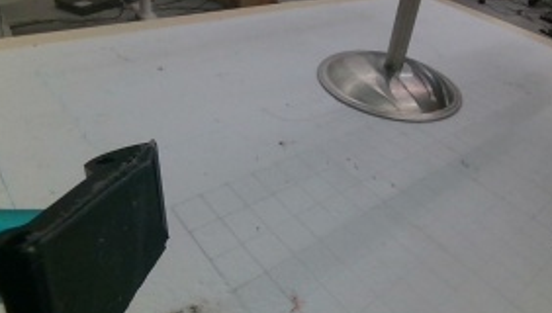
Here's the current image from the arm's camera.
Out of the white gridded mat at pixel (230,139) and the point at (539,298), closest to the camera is the point at (539,298).
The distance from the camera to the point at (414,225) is 27 centimeters.
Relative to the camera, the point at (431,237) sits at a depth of 26 centimeters.
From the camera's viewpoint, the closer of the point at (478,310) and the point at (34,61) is the point at (478,310).
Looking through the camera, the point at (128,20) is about 201 centimeters away.
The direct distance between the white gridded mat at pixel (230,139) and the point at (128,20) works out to 191 centimeters.
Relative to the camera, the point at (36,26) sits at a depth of 191 centimeters.
